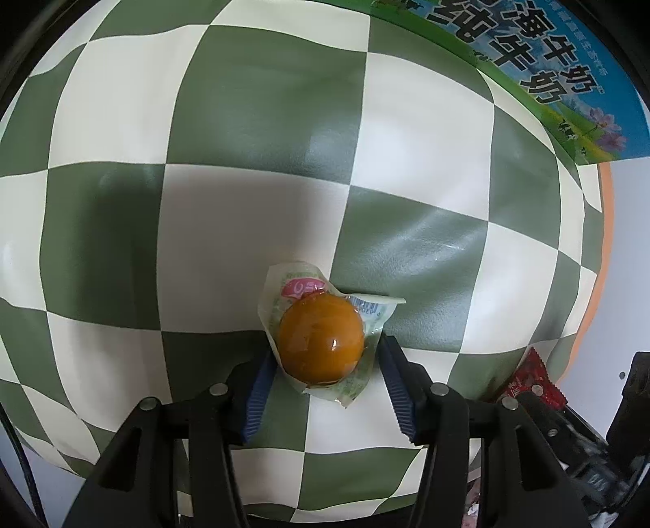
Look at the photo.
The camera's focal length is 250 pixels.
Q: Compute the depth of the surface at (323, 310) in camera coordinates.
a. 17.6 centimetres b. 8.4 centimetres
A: b.
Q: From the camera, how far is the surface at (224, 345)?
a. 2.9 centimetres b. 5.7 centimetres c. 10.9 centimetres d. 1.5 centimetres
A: c.
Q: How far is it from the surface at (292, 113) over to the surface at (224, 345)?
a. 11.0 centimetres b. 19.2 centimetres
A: a.
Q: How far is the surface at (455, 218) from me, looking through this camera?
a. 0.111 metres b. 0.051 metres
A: a.
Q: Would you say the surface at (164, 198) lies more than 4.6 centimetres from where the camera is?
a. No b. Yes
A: b.
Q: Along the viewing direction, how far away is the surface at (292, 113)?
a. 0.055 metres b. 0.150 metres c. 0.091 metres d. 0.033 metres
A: c.
